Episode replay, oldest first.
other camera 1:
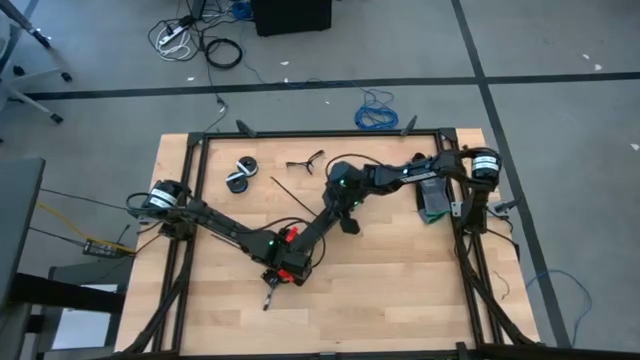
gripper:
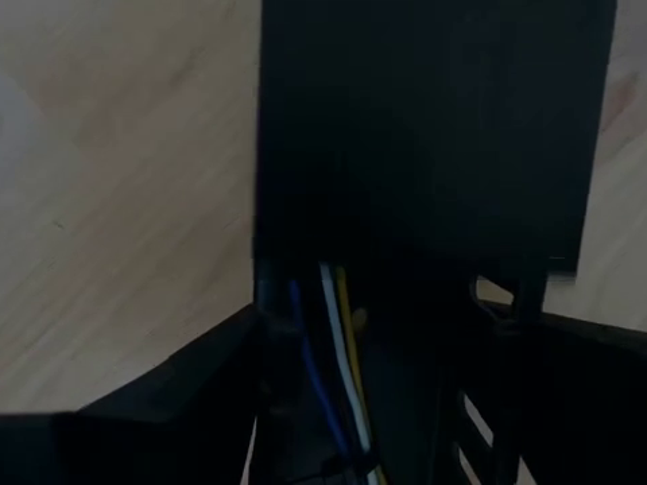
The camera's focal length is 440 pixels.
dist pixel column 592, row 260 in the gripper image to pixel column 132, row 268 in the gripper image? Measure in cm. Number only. 12.5
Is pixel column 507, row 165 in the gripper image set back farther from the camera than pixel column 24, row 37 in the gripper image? no
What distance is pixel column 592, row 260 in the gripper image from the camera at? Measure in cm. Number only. 12.0
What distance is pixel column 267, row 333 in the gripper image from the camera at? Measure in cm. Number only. 8.8
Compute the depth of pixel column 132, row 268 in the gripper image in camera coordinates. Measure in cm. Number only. 11.4
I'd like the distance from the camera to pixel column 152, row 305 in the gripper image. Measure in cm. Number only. 11.6
